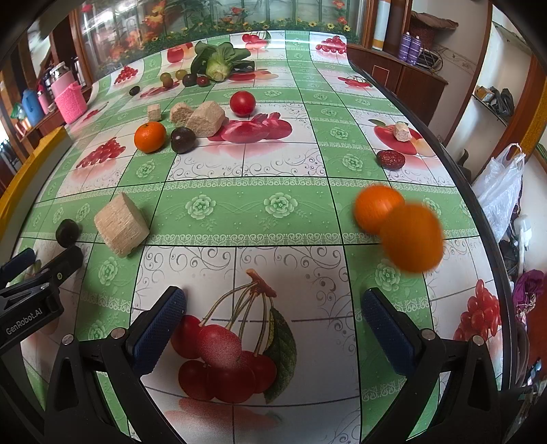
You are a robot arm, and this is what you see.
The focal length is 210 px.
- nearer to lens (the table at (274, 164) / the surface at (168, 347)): The surface at (168, 347).
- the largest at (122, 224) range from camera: 10.4 centimetres.
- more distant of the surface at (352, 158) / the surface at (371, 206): The surface at (352, 158).
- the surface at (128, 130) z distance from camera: 21.4 centimetres.
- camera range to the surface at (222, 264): 12.0 centimetres.
